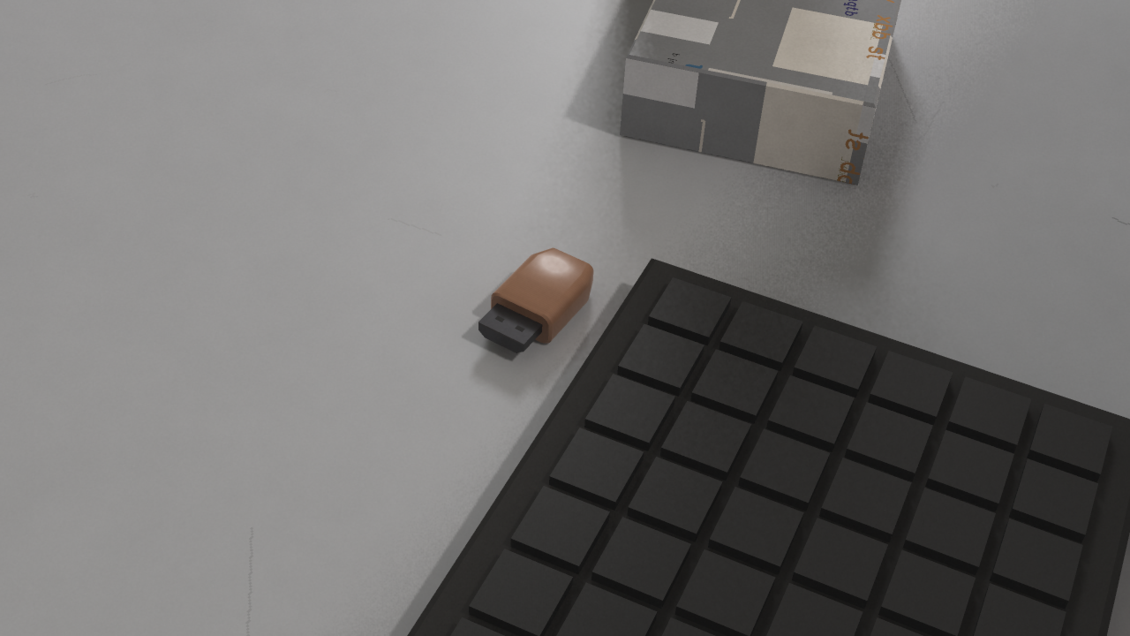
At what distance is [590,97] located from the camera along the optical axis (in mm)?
443

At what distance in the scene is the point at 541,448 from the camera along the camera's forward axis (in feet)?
1.053

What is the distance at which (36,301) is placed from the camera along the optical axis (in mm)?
369

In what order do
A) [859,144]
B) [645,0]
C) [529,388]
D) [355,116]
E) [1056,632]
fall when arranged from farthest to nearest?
[645,0] → [355,116] → [859,144] → [529,388] → [1056,632]

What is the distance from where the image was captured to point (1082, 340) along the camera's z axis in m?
0.373

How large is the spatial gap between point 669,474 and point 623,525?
0.018m

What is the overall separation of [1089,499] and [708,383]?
0.291 ft

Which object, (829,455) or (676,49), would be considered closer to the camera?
(829,455)

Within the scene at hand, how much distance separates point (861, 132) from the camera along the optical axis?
403 mm

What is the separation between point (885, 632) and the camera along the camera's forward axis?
28.6cm

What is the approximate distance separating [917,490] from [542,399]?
3.68 inches

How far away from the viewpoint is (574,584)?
295 mm

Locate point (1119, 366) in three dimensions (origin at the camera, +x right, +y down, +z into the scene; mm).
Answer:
(145, 13, 366)

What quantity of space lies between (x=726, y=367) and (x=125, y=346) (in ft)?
0.500

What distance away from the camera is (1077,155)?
431mm

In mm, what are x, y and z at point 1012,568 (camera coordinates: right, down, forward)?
(95, 53, 298)

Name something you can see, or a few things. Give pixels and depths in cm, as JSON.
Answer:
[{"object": "plug", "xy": [538, 300], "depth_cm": 36.1}]
